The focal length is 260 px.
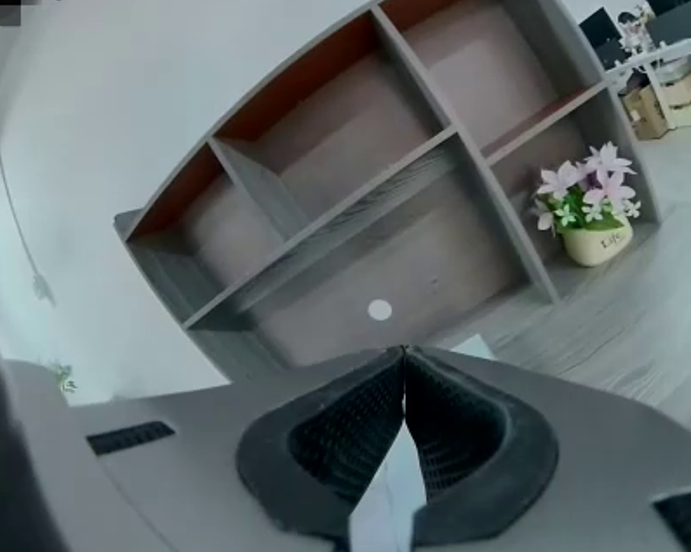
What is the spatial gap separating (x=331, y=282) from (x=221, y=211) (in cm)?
28.4

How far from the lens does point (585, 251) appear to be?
13.06 inches

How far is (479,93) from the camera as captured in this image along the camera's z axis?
357 mm

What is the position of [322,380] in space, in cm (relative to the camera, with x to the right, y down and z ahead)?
(-0.8, 3.5, 9.0)

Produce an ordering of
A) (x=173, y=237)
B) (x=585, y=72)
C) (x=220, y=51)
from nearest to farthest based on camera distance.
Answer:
(x=585, y=72), (x=220, y=51), (x=173, y=237)

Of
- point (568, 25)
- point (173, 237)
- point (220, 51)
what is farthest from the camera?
point (173, 237)

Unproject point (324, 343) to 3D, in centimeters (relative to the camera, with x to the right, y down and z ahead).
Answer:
(-5.1, 15.9, 63.5)

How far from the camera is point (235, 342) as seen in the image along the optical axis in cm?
62.3

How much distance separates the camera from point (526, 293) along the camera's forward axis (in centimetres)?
43.2

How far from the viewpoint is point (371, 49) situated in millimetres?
359

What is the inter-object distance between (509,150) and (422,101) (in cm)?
18.1

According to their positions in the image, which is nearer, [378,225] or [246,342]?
[378,225]

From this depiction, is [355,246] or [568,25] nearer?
[568,25]

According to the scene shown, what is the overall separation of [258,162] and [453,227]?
38.8 cm

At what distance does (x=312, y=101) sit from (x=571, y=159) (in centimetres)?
52.9

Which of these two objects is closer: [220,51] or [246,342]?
[220,51]

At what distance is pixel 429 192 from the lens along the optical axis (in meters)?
0.452

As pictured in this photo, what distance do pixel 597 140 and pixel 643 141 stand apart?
2.699 m

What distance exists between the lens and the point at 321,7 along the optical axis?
35.1 cm

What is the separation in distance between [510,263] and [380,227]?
28.3cm

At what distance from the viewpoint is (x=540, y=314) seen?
1.218ft

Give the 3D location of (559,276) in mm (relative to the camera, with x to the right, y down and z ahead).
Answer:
(392, 17, 391)

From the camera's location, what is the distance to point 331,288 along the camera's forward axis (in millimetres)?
573
